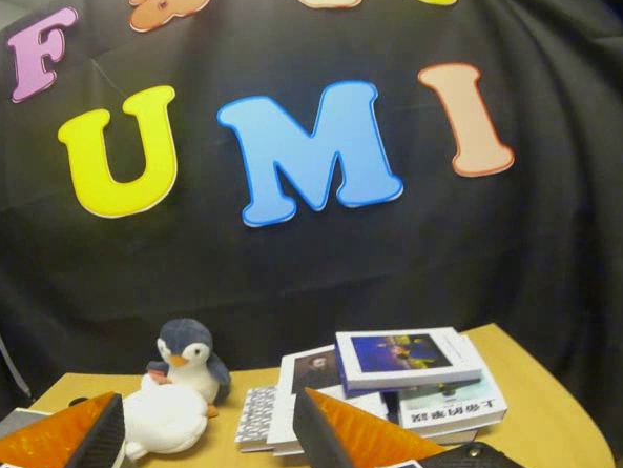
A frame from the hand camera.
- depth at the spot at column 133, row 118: 710 mm.
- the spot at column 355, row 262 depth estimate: 742 mm.
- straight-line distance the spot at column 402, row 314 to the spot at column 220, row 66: 762 mm.
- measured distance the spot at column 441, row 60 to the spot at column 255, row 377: 929 mm.
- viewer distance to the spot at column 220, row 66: 689 mm.
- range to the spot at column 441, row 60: 669 mm.
